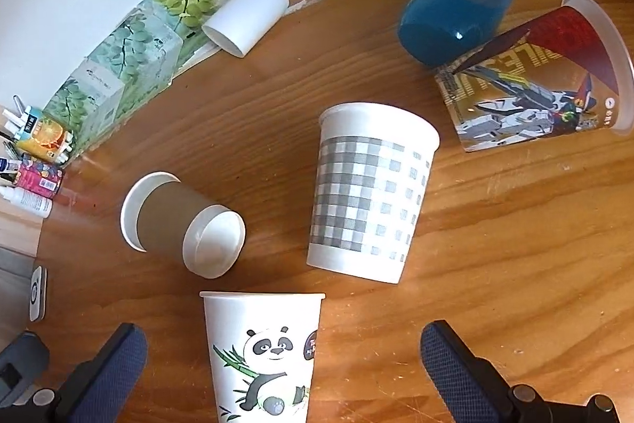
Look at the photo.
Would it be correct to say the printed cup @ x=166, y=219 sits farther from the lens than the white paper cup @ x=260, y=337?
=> yes
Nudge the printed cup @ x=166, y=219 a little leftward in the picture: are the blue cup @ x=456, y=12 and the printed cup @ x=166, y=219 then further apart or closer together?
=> further apart
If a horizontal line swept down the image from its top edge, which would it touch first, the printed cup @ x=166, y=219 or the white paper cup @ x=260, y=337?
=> the printed cup
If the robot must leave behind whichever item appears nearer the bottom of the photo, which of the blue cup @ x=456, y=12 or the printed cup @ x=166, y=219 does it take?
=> the blue cup
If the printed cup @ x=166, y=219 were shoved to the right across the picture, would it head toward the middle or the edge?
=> the middle
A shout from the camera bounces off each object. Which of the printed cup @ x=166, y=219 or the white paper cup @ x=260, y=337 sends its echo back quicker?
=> the white paper cup
